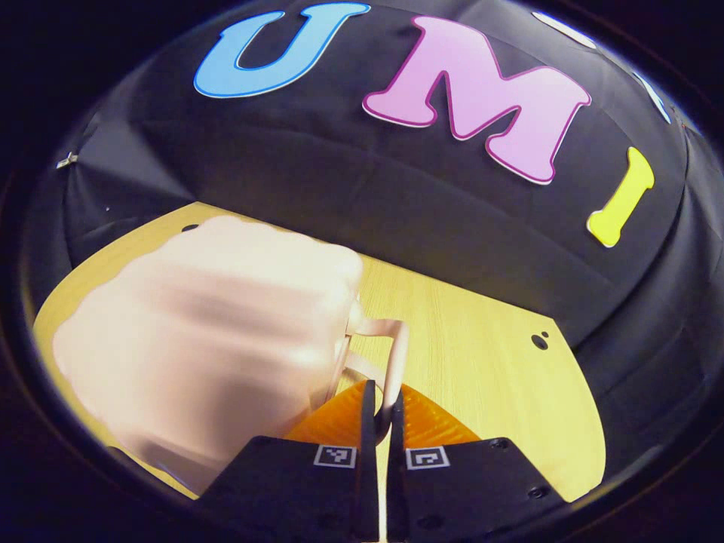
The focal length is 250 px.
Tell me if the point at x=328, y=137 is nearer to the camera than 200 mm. No
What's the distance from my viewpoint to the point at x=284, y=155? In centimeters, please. 37.9
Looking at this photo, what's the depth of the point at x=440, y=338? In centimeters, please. 38.9
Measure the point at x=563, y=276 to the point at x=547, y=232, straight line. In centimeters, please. 16.5
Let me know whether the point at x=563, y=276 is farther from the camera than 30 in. No
